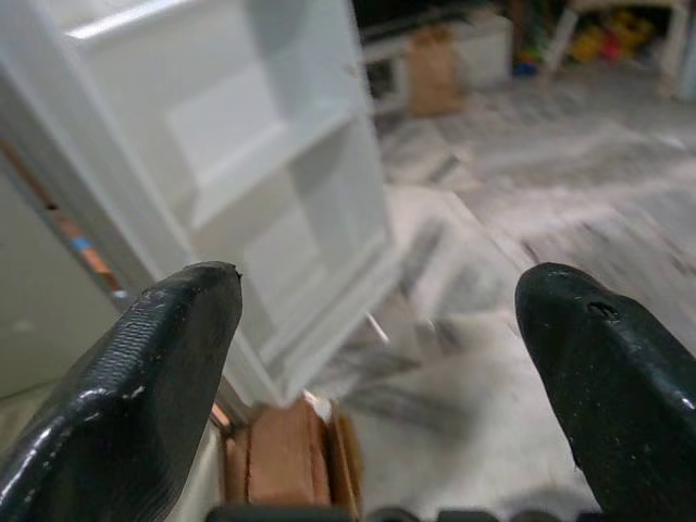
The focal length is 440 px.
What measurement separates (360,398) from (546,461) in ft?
1.320

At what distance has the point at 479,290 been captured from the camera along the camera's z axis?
3.968 feet

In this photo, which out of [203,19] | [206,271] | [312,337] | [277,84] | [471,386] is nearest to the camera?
[206,271]

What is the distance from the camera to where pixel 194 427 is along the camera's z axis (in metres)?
0.074

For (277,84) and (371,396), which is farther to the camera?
(371,396)

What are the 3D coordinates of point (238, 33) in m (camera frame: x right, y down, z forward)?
(-0.140, -0.282, 0.550)

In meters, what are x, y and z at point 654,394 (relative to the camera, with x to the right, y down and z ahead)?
(0.042, 0.019, 0.061)

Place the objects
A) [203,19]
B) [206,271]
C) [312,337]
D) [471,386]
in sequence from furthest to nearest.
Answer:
1. [471,386]
2. [312,337]
3. [203,19]
4. [206,271]

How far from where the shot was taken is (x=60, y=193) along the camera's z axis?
1.537 ft

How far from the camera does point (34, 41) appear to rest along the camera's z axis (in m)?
0.344

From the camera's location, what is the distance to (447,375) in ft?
3.358

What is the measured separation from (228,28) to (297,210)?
0.295m

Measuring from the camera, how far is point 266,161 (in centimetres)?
61.7

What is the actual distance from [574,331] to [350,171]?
70.3cm

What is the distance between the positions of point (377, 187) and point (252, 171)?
253 millimetres

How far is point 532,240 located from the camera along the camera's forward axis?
1315 millimetres

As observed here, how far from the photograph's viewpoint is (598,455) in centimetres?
7.3

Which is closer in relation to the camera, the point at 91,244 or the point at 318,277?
the point at 91,244

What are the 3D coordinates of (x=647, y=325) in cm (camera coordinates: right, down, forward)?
(4.6, 1.0, 6.8)

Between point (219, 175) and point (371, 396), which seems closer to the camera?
point (219, 175)

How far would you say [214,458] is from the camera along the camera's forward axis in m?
0.734

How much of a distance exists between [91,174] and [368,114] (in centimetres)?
39.8

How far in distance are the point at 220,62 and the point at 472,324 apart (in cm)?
85.0
